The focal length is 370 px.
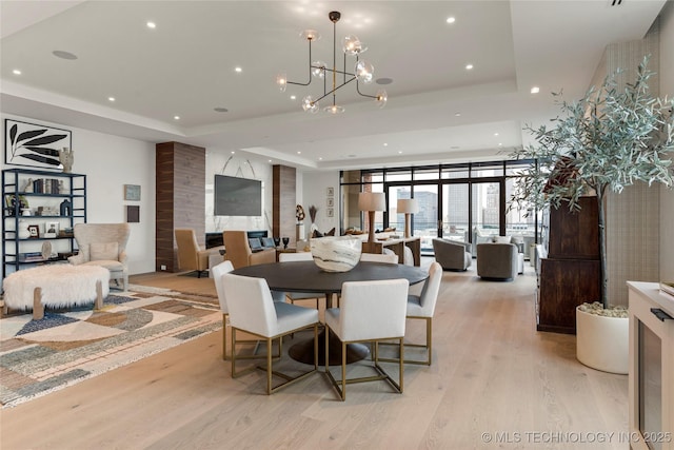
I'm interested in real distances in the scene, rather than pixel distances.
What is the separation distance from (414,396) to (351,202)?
34.9 ft

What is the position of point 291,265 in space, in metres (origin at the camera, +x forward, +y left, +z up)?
(3.53, 0.43, -0.38)

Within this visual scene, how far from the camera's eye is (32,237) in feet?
19.2

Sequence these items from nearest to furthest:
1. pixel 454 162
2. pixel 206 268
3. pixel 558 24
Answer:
pixel 558 24 → pixel 206 268 → pixel 454 162

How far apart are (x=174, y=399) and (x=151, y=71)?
3.87 meters

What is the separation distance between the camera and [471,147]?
30.7 ft

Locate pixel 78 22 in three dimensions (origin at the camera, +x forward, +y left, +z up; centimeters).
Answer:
(343, 238, 186)

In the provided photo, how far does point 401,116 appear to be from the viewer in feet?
19.1

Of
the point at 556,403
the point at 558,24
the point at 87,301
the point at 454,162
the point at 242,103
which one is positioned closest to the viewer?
the point at 556,403

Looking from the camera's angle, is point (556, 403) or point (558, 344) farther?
point (558, 344)

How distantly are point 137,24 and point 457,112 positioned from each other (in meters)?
4.23

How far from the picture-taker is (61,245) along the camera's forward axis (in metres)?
6.36

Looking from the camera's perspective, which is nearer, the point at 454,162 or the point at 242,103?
the point at 242,103

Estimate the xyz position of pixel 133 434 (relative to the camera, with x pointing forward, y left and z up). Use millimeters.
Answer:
(1988, 1089, -1120)

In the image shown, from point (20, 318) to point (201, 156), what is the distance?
4.93 metres

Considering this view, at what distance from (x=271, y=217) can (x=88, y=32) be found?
795 centimetres

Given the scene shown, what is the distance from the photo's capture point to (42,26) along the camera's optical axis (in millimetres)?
3516

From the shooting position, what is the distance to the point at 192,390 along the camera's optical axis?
2.50 metres

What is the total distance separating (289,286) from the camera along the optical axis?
2516 millimetres

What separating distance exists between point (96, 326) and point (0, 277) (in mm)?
3135

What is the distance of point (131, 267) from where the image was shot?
7.45 m

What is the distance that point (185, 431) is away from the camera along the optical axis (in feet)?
6.63

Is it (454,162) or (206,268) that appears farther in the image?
(454,162)
